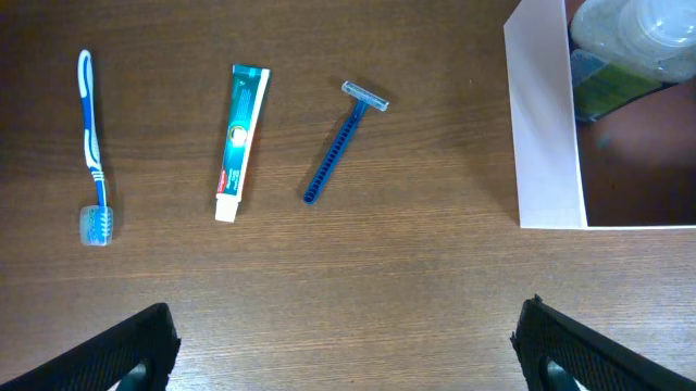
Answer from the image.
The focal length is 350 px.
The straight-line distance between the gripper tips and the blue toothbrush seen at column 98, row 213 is thirty-two centimetres.
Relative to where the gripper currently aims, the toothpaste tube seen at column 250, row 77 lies nine centimetres to the left and three centimetres up.
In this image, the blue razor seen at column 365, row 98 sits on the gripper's right.
